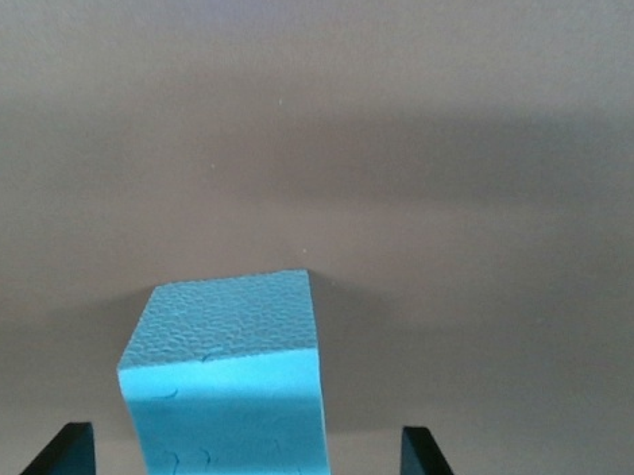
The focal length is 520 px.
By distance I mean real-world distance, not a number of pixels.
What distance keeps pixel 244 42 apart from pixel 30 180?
90 millimetres

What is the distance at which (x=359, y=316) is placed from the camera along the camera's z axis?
8.26 inches

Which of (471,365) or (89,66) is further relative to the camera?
(471,365)

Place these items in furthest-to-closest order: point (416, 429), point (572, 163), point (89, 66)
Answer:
point (572, 163), point (89, 66), point (416, 429)

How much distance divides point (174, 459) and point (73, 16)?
0.143m

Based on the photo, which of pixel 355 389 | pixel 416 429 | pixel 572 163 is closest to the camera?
pixel 416 429

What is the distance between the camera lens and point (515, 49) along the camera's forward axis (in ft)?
0.595

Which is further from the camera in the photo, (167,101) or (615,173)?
(615,173)

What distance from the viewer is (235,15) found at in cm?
16.9

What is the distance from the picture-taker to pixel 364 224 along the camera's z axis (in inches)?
7.77

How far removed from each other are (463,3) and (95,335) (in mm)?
181

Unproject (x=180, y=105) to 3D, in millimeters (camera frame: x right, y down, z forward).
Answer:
(-47, -45, 177)

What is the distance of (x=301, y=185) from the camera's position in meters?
0.190

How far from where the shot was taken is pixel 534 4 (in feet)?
0.581

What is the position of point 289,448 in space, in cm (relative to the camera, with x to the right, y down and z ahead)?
(-0.8, 6.3, 15.5)

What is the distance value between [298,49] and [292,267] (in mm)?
79

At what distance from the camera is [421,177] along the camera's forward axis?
0.634 ft

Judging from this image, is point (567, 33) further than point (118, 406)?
No

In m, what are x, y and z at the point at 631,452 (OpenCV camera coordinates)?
(0.145, 0.099, 0.245)

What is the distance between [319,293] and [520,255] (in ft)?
0.261

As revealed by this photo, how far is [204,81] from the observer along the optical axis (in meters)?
0.175

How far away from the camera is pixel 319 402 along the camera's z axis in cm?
15.0

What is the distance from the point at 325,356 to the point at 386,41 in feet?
0.401
